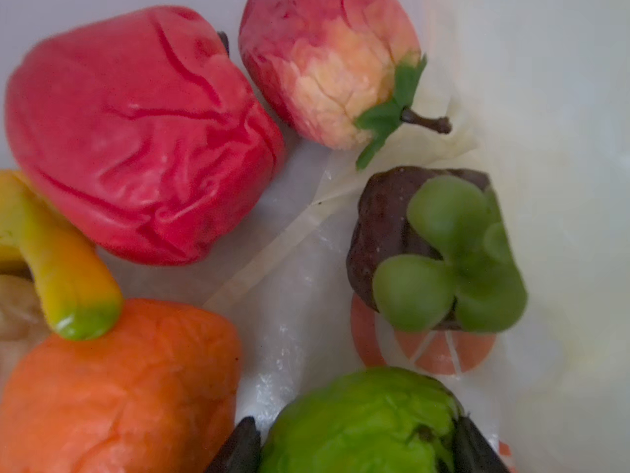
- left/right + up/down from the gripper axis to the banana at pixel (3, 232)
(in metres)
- 0.108 m left, 0.046 m up
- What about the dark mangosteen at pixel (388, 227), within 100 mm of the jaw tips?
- yep
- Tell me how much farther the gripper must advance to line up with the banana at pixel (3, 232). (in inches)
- 1.0 in
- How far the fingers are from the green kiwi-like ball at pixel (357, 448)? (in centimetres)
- 3.0 cm
